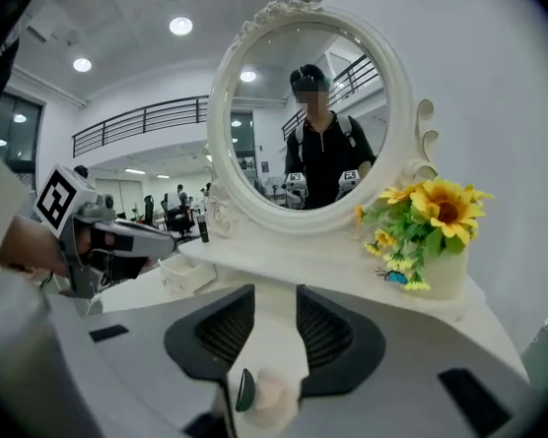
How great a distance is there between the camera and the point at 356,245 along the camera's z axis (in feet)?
0.995

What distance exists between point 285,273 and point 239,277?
0.204 meters

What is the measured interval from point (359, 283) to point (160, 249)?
0.303 metres

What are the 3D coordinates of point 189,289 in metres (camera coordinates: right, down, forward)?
(-0.206, 0.176, 0.321)

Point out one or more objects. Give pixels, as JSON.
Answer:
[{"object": "drawer", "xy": [187, 273]}]

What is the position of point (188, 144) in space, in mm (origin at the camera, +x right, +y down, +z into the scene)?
(-2121, -1853, 3167)

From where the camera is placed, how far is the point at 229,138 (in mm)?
439

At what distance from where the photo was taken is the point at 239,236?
46.6 cm

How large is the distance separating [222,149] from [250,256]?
13.01 inches

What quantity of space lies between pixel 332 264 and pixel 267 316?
0.570 ft

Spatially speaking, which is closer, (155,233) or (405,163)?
(155,233)

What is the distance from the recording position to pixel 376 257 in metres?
0.273

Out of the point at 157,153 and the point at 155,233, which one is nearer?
the point at 155,233

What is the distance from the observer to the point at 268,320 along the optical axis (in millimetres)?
270

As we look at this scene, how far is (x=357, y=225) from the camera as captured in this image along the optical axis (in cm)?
28.5

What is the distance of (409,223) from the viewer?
0.514ft

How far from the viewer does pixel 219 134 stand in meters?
0.414

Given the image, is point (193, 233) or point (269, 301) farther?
point (193, 233)
